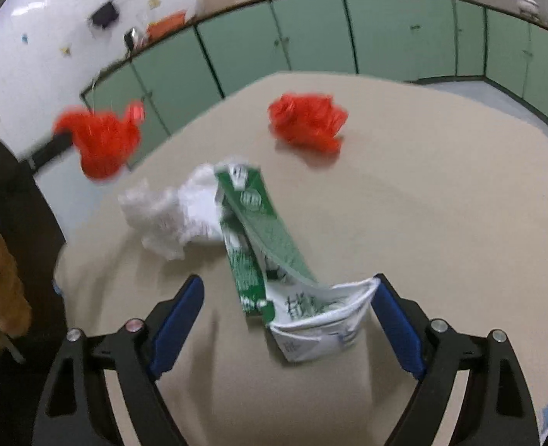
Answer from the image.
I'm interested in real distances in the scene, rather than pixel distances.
Operator: Find the distance between pixel (384, 303) and pixel (433, 307). Reply in plain English.
Robot: ~50 millimeters
Operator: is the camera less than 2000 millimeters away from pixel (321, 46)
Return a boolean.
Robot: true
Operator: Estimate the camera's range to pixel (433, 307). Reply in plain English.
Robot: Looks like 112 millimeters.
Operator: Figure out whether pixel (361, 383) or pixel (366, 256) is nearer the camera. Reply in plain English.
Robot: Pixel (361, 383).
Operator: Please tell me the depth of pixel (102, 190) as seen from the camera. Reply in plain English.
Robot: It's about 1250 millimeters away.
Operator: What's the depth to pixel (375, 113)? Reply in plain English.
Robot: It's about 253 millimeters away.
Operator: how far away is pixel (366, 256) from pixel (361, 383)
Reply in plain English.
Robot: About 82 millimeters, straight-line.
